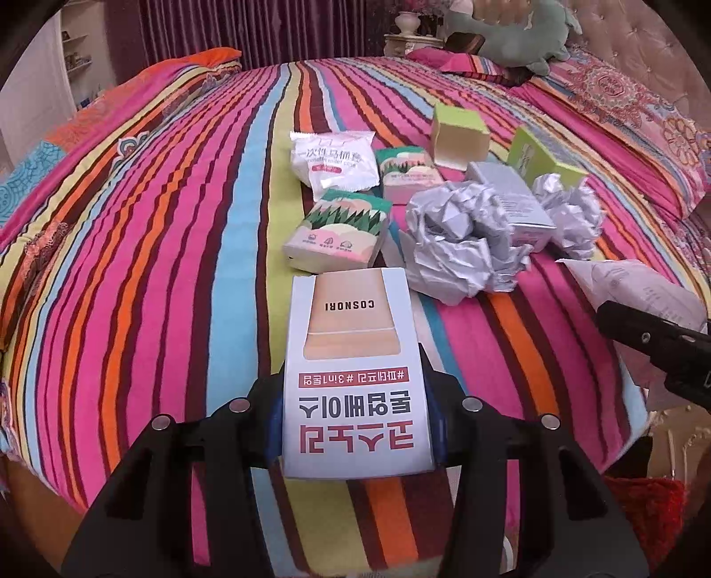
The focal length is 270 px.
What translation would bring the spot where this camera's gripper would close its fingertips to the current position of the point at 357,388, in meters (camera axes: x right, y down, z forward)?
(0.001, -0.005, -0.051)

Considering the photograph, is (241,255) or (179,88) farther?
(179,88)

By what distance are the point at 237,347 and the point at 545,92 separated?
948mm

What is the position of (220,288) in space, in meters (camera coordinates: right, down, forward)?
(-0.089, 0.000, 0.165)

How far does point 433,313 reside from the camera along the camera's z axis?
5.99 inches

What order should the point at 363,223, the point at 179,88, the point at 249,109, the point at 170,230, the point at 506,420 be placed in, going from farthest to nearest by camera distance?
the point at 179,88 > the point at 249,109 > the point at 170,230 > the point at 363,223 > the point at 506,420

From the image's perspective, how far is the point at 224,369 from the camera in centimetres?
13.4

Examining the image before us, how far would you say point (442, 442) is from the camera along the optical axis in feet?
0.213

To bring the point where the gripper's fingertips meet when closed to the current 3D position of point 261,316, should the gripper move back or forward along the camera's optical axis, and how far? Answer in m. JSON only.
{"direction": "forward", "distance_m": 0.022}

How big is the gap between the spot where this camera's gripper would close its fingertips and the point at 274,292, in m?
0.067

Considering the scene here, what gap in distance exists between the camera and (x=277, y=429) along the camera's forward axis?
0.238ft

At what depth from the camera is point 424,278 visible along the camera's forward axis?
14.1cm

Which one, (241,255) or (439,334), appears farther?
(241,255)

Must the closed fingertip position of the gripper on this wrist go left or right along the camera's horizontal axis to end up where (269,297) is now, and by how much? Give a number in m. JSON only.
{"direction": "left", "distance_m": 0.052}

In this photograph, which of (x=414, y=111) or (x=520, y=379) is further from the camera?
(x=414, y=111)

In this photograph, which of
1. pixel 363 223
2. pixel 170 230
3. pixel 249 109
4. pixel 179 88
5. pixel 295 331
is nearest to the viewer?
pixel 295 331

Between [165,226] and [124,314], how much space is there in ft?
0.314

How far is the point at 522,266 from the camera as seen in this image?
0.442 feet

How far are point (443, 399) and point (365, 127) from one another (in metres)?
0.342

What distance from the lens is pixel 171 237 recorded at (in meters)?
0.199

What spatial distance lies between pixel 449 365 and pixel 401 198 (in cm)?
13.6

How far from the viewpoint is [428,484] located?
0.338 ft

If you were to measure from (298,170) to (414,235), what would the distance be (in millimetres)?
119

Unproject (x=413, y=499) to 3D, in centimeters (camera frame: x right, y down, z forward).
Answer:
(2.8, 10.1, 10.0)

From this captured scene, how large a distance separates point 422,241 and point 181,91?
31.98 inches

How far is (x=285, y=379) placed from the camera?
0.272 feet

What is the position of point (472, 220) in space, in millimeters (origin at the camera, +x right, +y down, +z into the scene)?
(61, -36, 131)
